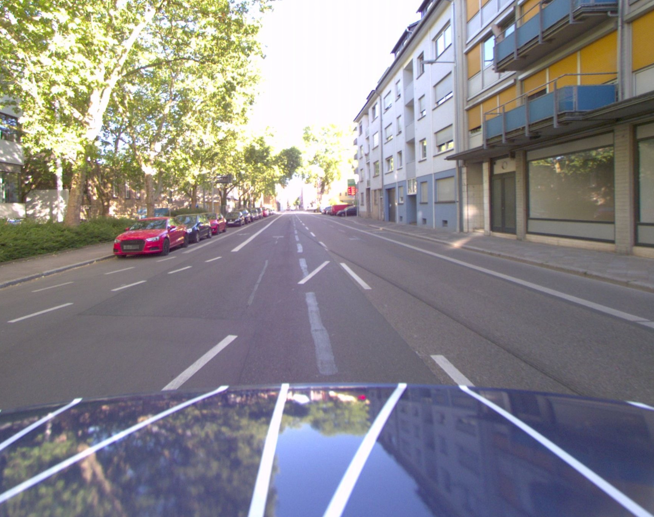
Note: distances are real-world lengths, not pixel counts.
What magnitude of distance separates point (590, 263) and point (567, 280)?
1746mm

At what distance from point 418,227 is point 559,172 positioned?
1046 cm

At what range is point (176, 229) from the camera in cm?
1319

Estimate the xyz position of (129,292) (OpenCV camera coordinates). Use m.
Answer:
(-4.30, 0.72, 7.17)

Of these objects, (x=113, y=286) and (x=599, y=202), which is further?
(x=599, y=202)

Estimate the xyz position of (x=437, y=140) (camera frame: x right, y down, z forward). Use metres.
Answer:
(6.42, -7.06, 20.69)

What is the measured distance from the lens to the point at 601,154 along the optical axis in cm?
1107

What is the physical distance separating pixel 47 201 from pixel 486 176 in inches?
1597

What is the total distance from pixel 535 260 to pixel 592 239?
201 cm

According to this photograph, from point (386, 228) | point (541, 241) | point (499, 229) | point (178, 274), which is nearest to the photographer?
point (178, 274)

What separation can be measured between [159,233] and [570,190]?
600 inches

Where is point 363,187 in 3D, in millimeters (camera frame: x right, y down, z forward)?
(4144, -8705, 41873)

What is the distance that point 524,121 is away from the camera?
11.1 metres

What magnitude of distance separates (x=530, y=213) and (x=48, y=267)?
16.5 metres

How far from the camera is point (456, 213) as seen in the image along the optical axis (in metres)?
18.9

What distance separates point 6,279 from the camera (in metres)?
8.33

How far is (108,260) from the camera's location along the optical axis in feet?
38.7

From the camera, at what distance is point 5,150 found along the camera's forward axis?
22.4 metres

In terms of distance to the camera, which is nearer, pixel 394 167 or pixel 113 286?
pixel 113 286

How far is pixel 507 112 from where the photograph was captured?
554 inches

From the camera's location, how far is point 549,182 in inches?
535

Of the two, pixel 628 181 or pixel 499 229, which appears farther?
pixel 499 229

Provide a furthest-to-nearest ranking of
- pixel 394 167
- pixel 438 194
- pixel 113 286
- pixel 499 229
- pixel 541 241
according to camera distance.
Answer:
1. pixel 394 167
2. pixel 438 194
3. pixel 499 229
4. pixel 541 241
5. pixel 113 286
